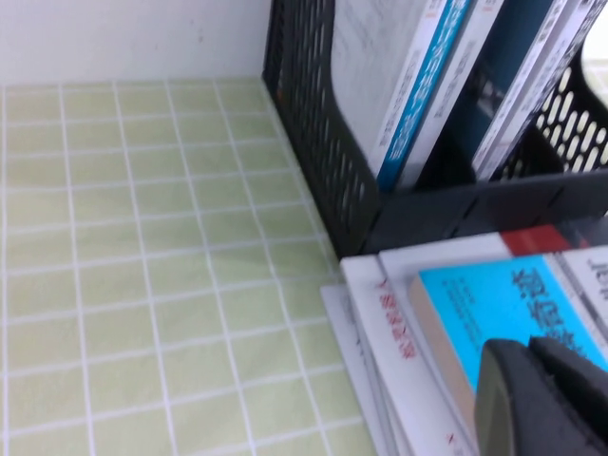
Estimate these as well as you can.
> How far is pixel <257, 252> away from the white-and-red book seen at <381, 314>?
11.7 centimeters
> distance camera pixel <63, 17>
51.5 centimeters
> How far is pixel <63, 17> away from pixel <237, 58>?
17.0 centimeters
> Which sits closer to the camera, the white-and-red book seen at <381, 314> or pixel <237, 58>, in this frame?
the white-and-red book seen at <381, 314>
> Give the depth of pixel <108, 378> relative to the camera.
39.2 centimeters
